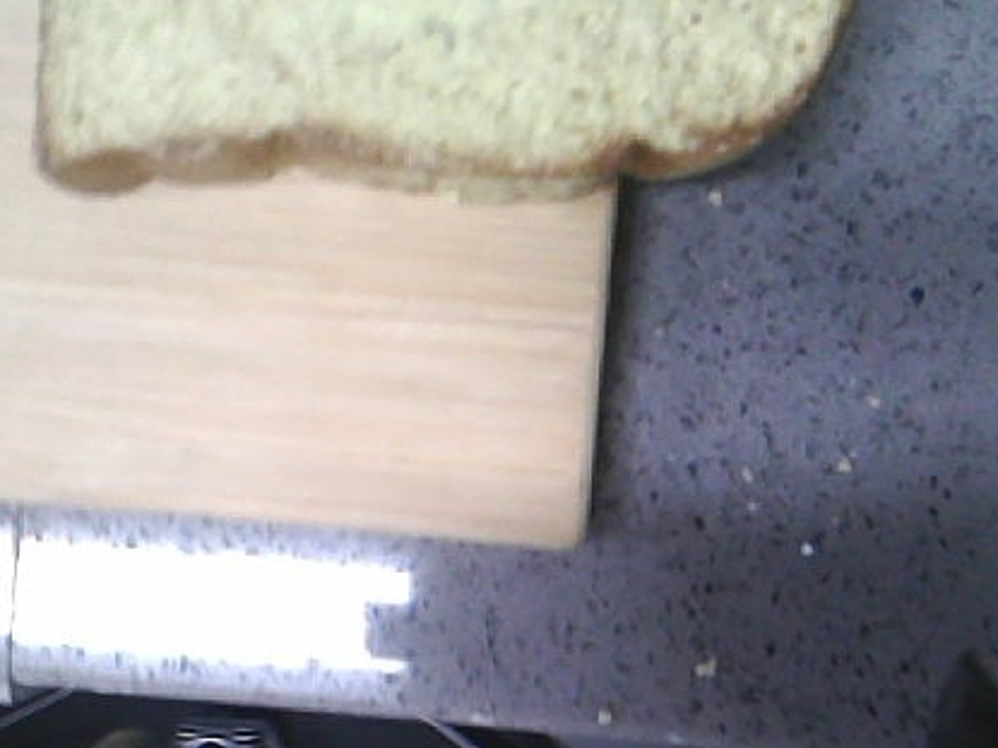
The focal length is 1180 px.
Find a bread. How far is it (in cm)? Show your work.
Position in the image: (477, 68)
Edges: (42, 68), (821, 68)
Apparent size = 821 - 42 = 779 px
Actual size: about 13.4 cm
Distance = focal length * actual size / apparent size = 1180 * 13.4 / 779 = 20.3 cm
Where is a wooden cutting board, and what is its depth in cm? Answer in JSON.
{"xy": [289, 347], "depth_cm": 22.3}
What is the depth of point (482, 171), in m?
0.20
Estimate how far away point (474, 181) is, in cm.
21.1
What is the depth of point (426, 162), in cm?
20.6
